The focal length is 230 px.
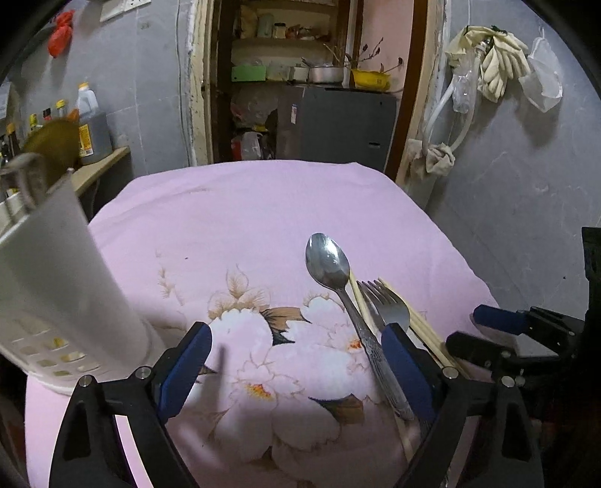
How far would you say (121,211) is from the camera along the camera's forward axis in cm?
22.8

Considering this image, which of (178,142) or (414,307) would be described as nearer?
(414,307)

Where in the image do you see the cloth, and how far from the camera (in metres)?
(244, 225), 0.230 metres

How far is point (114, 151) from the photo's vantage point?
46.1 centimetres

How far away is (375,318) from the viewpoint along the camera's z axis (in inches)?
6.32

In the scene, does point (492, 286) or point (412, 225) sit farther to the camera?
point (492, 286)

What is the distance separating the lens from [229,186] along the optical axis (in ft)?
0.897

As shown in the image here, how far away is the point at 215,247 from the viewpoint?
20.4 centimetres

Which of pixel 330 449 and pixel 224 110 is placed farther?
pixel 224 110

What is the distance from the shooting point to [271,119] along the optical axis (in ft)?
4.491

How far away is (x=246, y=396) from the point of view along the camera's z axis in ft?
0.385

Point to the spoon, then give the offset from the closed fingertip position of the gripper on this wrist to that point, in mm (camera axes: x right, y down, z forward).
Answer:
(328, 263), offset (26, -33, 60)

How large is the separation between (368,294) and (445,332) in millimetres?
78

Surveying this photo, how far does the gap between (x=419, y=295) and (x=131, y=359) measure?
0.224m

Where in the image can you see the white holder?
(56,270)

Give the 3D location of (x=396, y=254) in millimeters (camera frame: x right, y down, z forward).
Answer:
(104, -7, 225)

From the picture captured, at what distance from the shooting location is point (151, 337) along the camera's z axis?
0.120 metres

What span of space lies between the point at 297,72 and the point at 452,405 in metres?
1.935

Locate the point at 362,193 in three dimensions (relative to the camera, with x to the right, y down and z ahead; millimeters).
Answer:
(92, -97, 309)

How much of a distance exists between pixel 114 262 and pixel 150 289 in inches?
2.30
